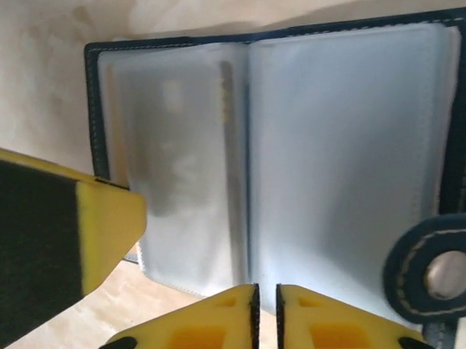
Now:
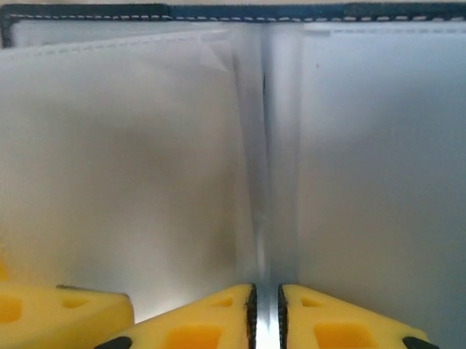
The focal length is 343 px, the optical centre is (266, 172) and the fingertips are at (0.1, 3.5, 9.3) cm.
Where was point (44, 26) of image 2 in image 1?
[116, 57]
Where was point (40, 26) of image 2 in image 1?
[113, 57]
